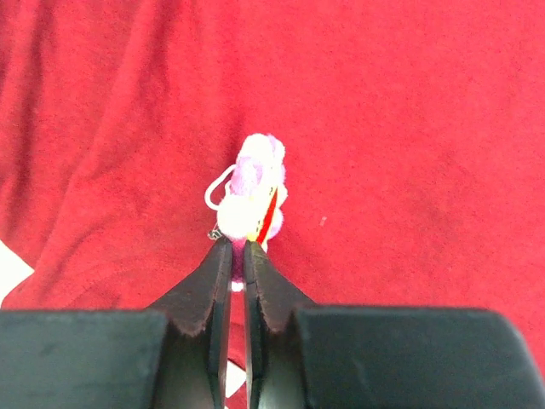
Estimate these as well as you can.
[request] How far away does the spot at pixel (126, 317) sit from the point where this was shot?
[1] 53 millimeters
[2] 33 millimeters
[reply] 2
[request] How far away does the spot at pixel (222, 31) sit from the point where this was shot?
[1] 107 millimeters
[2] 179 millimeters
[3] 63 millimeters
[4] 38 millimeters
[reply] 2
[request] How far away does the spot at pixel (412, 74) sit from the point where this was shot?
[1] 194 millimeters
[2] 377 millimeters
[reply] 1
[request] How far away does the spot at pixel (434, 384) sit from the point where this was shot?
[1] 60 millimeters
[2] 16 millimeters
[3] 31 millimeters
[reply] 3
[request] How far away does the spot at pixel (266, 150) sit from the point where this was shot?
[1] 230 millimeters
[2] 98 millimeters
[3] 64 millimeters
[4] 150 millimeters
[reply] 4
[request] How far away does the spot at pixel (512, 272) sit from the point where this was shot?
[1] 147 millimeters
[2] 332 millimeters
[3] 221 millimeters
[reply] 3
